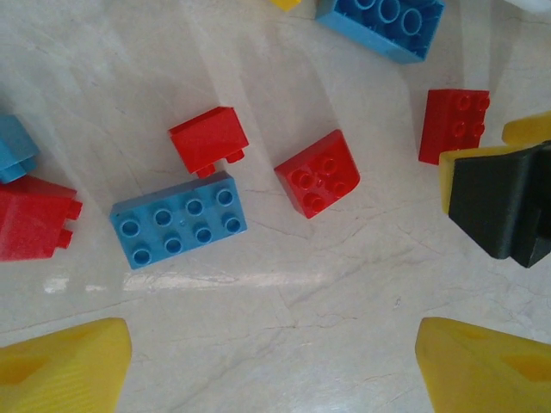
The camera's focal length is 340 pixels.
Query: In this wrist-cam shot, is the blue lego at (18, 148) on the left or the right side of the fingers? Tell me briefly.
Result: Looks like left.
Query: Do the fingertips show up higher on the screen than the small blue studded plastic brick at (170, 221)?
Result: No.
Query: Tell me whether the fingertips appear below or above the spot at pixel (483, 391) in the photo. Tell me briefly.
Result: The fingertips appear above the spot at pixel (483, 391) in the photo.
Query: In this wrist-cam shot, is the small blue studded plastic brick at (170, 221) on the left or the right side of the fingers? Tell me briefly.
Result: Looks like left.
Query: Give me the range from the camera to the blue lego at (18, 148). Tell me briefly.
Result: Looks like 138 mm.
